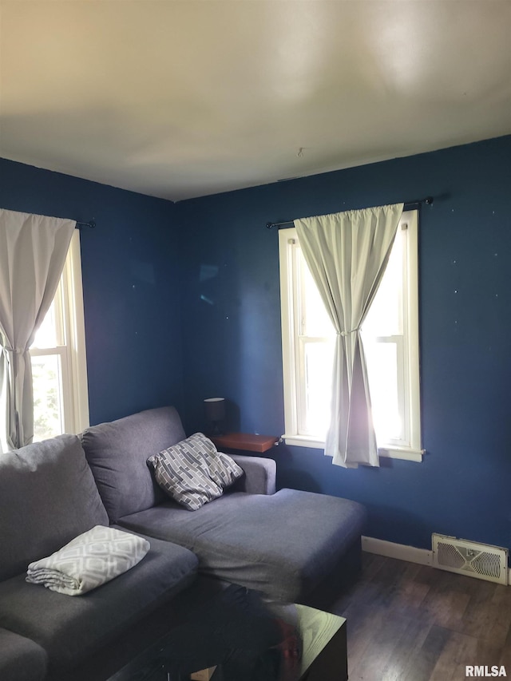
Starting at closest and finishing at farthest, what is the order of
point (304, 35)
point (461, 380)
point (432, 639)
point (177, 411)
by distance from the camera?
point (304, 35), point (432, 639), point (461, 380), point (177, 411)

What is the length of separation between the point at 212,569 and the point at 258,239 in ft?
7.13

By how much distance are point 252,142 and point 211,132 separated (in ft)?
0.88

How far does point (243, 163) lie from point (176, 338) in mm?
1514

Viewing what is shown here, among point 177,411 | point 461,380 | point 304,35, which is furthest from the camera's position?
point 177,411

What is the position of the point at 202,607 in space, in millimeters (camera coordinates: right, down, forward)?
(-216, 1085, 2072)

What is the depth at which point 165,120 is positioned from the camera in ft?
7.79

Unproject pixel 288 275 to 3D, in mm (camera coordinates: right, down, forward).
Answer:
(228, -446, 3512)

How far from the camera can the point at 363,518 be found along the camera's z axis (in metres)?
2.92

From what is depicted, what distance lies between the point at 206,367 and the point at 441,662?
2.42 m

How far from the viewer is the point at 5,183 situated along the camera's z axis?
111 inches

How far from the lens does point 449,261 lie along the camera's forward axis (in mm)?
2947

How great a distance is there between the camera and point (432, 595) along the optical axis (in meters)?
2.76

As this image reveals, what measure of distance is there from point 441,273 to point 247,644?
85.9 inches

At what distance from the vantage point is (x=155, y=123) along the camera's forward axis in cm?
240

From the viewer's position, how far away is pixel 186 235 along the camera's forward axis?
13.1ft

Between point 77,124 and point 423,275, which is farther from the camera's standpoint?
point 423,275

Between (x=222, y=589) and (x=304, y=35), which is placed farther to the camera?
(x=222, y=589)

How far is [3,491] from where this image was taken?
7.55ft

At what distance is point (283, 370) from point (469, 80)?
208cm

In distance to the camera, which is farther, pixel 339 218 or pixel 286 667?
pixel 339 218

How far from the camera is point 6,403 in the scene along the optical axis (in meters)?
2.74

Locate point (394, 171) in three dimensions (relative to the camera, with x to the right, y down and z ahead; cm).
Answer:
(84, -103, 309)
